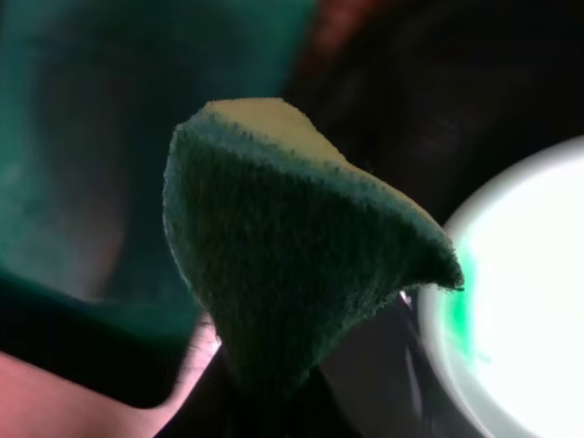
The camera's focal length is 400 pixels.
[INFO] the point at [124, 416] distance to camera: 11.1 inches
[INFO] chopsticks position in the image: not found
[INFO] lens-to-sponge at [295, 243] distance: 2.6 inches
